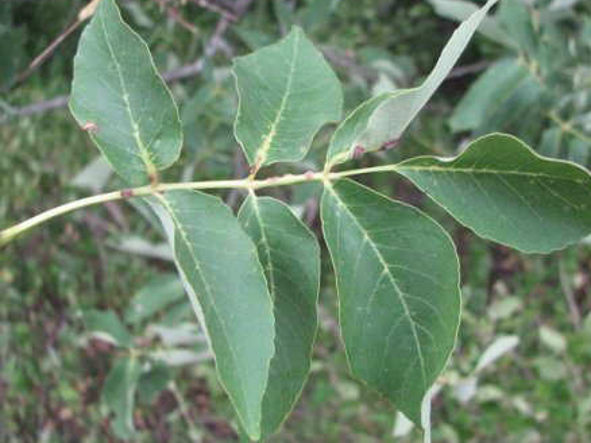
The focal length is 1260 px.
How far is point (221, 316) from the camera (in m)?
0.44
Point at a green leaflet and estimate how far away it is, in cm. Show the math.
Location: (391, 291)
Edges: (364, 188), (418, 423)
Apparent size = √((418 - 364)² + (423 - 188)²) = 241 px
Physical size ≈ 8.7 cm
Distance = focal length · physical size / apparent size = 1260 · 8.7 / 241 = 45.5 cm
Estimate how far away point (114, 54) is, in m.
0.48
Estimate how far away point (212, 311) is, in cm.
43.7
